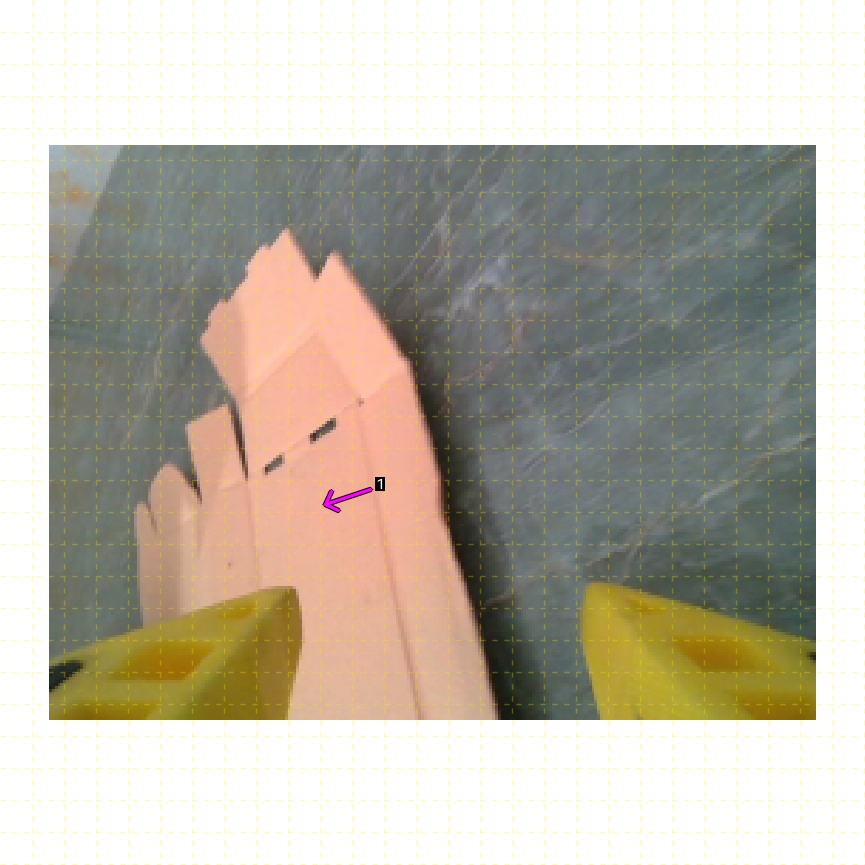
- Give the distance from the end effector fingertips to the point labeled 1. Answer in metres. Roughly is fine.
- approx. 0.11 m
